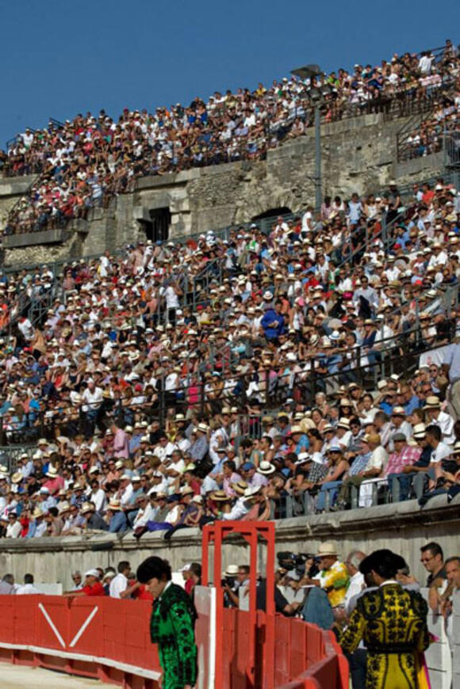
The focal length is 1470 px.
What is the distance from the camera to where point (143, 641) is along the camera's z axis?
16578 millimetres

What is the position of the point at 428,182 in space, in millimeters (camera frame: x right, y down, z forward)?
(4027, -3288, 29734)

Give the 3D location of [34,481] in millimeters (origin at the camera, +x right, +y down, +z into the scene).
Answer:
(-3613, 2543, 27109)

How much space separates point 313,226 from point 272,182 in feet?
31.5

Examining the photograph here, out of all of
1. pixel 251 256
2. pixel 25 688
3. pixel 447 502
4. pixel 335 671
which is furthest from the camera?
pixel 251 256

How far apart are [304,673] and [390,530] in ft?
23.8

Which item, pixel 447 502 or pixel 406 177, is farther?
pixel 406 177

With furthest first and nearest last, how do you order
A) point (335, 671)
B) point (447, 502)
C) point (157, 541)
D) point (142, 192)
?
point (142, 192) > point (157, 541) > point (447, 502) > point (335, 671)

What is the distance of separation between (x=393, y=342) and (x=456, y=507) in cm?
826

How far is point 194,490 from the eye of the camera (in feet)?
69.3

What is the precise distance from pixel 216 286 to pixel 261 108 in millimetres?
11367

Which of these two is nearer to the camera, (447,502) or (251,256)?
(447,502)

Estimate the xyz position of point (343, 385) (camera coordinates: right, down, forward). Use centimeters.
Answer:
(166, 60, 2142)

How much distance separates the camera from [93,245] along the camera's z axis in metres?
43.8

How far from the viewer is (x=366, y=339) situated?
2186cm

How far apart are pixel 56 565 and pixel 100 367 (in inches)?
254

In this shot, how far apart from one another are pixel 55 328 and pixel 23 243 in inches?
432

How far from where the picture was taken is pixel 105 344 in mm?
30969

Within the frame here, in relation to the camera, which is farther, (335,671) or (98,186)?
(98,186)

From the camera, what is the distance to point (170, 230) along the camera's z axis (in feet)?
140

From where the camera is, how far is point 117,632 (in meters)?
17.7

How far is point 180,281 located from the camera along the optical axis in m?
33.4

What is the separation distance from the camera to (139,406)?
2664cm
